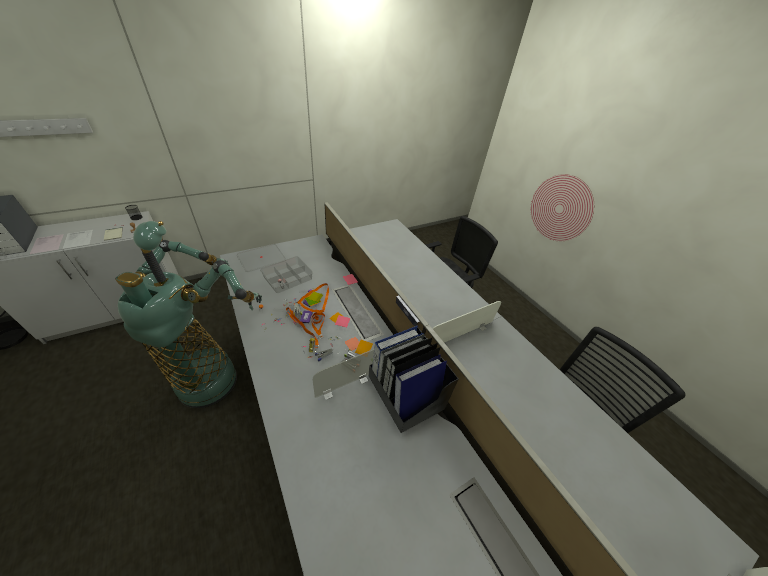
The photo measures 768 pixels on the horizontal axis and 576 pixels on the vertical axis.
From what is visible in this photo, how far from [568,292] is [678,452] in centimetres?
141.2

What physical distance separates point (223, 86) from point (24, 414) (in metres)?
2.688

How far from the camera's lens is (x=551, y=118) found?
2628 millimetres

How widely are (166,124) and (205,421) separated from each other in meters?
2.209

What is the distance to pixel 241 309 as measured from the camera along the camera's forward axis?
1911 mm

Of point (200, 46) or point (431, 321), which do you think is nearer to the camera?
point (431, 321)

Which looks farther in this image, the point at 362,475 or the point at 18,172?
the point at 18,172

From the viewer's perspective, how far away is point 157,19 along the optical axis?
195.0 centimetres

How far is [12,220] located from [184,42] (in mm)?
1658

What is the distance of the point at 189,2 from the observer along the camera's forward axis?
1971 millimetres

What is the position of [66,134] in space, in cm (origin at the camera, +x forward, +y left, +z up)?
(207.0, 216.9, 104.9)

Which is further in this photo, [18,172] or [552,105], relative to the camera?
[552,105]

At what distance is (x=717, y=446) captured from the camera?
222.6cm

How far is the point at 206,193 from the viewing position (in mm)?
2714

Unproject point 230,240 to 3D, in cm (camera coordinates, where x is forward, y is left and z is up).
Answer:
(309.3, 156.6, 48.5)

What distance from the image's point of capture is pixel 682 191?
202.1cm

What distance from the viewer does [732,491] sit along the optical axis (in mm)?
2066

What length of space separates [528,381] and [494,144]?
100.79 inches

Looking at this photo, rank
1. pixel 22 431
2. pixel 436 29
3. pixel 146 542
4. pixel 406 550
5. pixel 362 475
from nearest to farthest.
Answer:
pixel 406 550, pixel 362 475, pixel 146 542, pixel 22 431, pixel 436 29

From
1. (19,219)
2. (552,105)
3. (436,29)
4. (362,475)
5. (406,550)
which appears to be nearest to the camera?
(406,550)

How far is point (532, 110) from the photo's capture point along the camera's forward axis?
9.035 feet

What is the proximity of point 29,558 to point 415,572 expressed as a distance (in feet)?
6.577

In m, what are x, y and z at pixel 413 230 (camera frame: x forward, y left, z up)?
(4.255, -0.414, 0.807)
